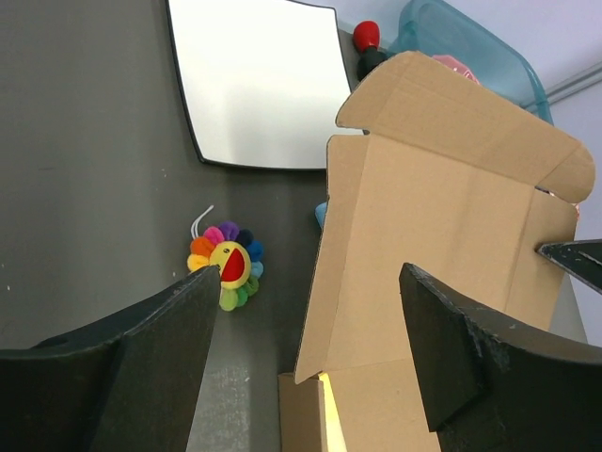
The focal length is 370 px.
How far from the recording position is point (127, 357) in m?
0.077

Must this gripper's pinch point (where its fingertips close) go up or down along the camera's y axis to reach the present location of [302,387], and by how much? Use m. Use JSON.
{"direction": "down", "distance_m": 0.108}

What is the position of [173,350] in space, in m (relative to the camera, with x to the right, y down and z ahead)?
(-0.037, 0.034, 0.101)

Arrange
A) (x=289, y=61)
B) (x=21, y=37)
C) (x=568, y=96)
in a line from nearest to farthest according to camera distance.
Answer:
(x=21, y=37) < (x=289, y=61) < (x=568, y=96)

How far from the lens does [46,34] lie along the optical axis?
28.4 centimetres

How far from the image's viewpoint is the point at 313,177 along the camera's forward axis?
40.4cm

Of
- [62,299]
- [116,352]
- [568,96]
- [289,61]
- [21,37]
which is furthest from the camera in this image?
[568,96]

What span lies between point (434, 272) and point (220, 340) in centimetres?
19.4

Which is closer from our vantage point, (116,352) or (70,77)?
(116,352)

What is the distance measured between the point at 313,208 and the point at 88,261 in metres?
0.215

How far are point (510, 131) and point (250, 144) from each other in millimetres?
229

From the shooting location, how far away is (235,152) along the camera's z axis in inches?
13.11

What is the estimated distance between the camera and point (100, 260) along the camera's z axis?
0.267 meters

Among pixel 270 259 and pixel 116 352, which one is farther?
pixel 270 259

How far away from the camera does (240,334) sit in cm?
31.2

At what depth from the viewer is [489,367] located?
2.94 inches

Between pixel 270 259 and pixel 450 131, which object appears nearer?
pixel 450 131

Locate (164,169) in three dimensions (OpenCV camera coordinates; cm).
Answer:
(-12.0, -4.8, 31.1)

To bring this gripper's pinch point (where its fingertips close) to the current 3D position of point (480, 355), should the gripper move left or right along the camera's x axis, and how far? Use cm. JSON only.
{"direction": "right", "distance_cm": 3.7}

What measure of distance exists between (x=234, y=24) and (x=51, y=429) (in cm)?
39.7

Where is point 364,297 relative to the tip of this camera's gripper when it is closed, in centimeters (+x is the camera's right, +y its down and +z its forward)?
(4.5, 3.6, 13.8)

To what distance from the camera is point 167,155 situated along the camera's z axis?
316 millimetres

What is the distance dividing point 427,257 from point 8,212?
317mm

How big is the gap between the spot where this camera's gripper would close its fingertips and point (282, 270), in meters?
0.205

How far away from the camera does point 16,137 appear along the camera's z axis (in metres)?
0.256

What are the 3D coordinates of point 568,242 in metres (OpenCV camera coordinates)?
(0.284, 0.017, 0.393)

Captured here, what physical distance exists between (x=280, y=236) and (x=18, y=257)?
8.07 inches
